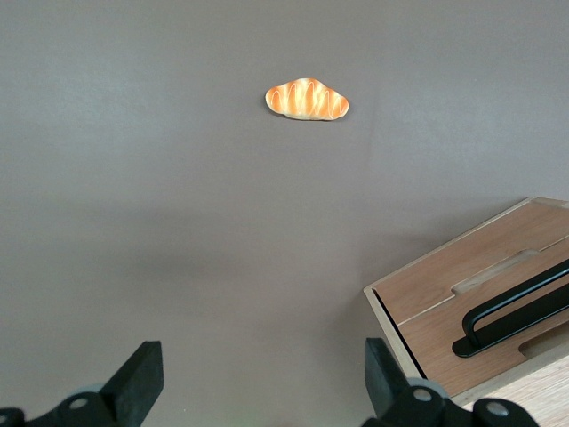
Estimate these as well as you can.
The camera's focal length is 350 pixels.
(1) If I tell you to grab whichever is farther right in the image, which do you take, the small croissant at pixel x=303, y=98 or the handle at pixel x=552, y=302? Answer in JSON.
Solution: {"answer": "the handle"}
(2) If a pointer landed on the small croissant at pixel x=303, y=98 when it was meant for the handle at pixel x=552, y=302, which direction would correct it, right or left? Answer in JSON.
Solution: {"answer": "right"}
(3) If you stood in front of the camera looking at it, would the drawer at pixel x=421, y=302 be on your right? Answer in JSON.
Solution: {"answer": "no"}
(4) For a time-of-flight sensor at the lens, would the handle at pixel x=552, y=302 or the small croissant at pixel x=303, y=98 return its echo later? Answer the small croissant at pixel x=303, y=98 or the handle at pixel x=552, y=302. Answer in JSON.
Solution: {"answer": "the small croissant"}
